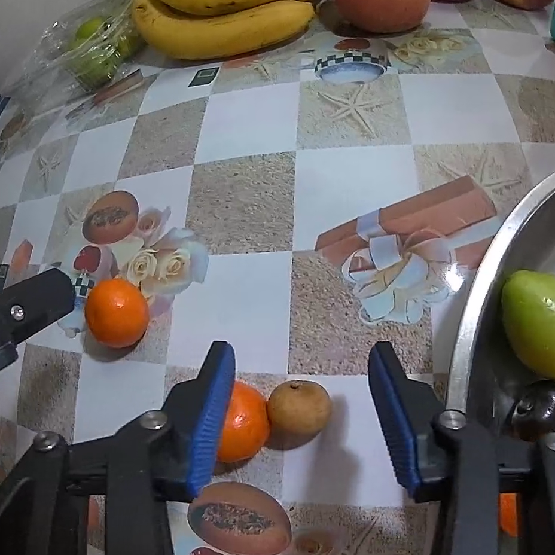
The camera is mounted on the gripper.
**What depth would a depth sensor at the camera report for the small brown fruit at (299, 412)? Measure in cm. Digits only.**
14

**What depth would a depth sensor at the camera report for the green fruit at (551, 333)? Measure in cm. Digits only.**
12

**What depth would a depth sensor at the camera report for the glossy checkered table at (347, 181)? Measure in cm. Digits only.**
20

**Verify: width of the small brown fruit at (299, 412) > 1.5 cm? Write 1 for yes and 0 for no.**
1

